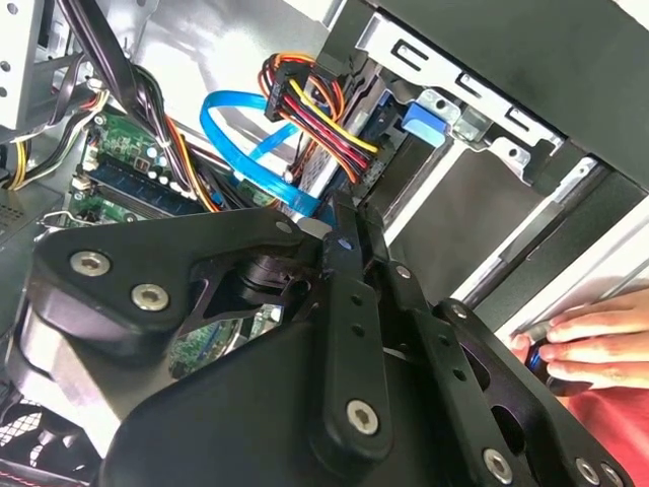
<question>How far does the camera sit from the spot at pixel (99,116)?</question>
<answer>29.5 cm.</answer>
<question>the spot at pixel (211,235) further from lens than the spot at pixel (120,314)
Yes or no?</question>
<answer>Yes.</answer>
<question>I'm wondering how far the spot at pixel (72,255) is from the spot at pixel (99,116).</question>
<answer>27.1 cm.</answer>
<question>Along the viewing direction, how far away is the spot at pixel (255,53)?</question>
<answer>28.9 cm.</answer>
